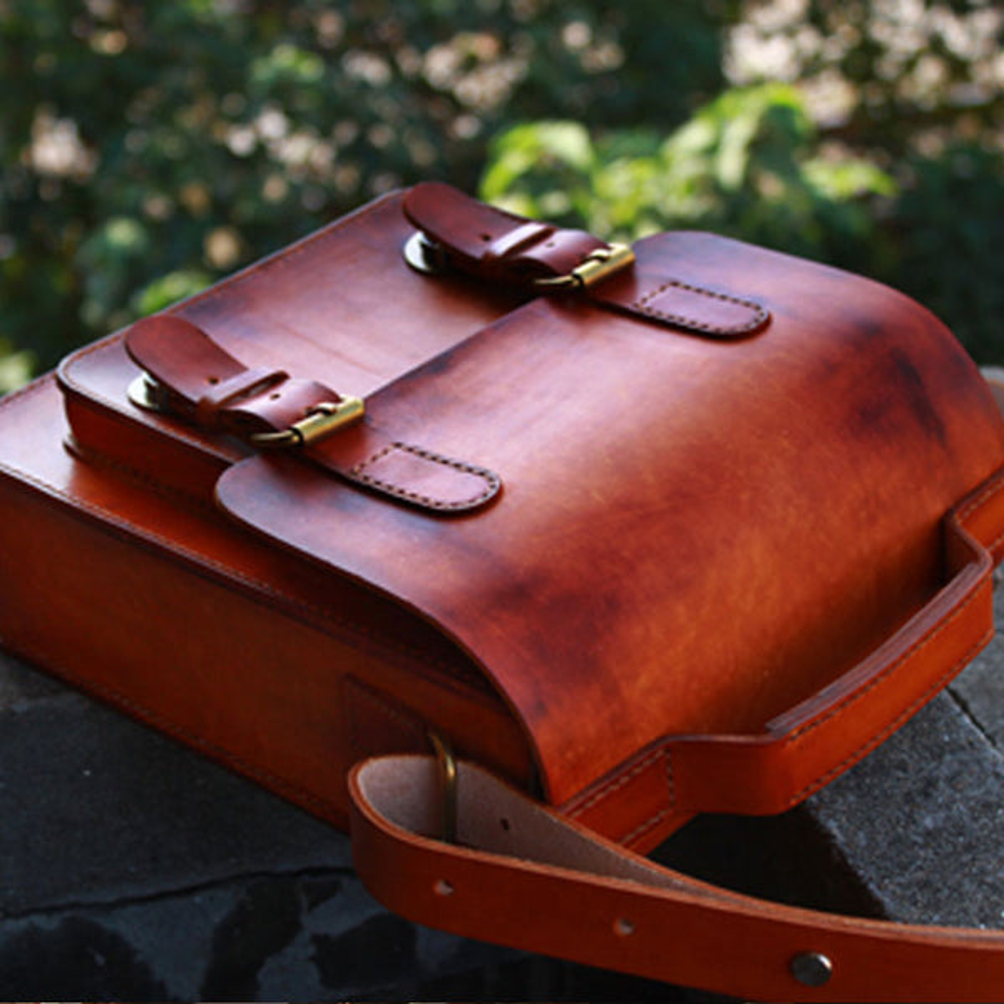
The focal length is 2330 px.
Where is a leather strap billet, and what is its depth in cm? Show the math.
Location: (293, 419)
Opposite edges: (126, 342), (487, 502)
Size in pixels = √((487 − 126)² + (502 − 342)²) = 395 px
True size ≈ 11.4 cm
Depth = focal length × true size / size in pixels = 2330 × 11.4 / 395 = 67.2 cm
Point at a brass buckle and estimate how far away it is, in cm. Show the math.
Location: (313, 424)
Opposite edges: (256, 445), (365, 405)
Size in pixels = √((365 − 256)² + (445 − 405)²) = 116 px
True size ≈ 3.3 cm
Depth = focal length × true size / size in pixels = 2330 × 3.3 / 116 = 66.3 cm
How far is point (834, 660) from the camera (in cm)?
68.2
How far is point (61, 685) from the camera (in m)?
0.77
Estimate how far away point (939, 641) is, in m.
0.67
